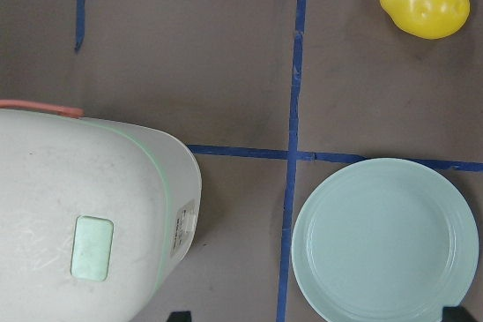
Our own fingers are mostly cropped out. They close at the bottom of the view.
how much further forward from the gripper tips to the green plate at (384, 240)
0.293 m
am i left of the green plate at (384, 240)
yes
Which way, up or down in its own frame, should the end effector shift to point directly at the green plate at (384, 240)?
down
